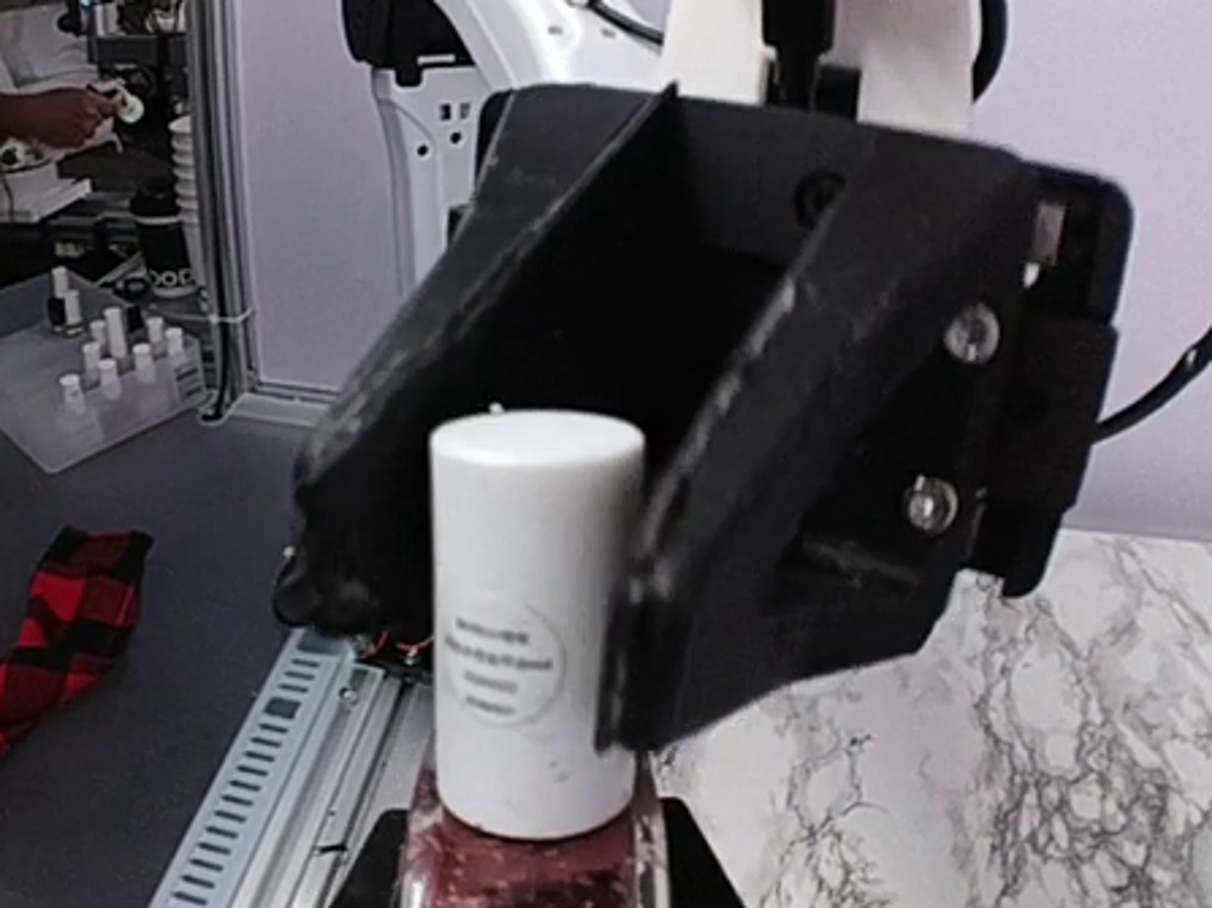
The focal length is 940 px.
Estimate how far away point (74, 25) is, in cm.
86.9
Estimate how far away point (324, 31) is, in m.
0.69
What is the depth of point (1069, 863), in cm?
41.0
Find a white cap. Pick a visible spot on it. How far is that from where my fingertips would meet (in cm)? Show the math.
Where the fingertips would meet: pixel (528, 847), depth ≈ 9.4 cm
White cap: pixel (538, 491), depth ≈ 6.2 cm
Ahead = object depth - fingertip depth = 6.2 - 9.4 = -3.2 cm
Right of the fingertips ≈ 0.0 cm
Down from the fingertips ≈ -4.4 cm
Total distance = √(ahead² + right² + down²) = √((-3.2)² + 0.0² + (-4.4)²) = 5.4 cm
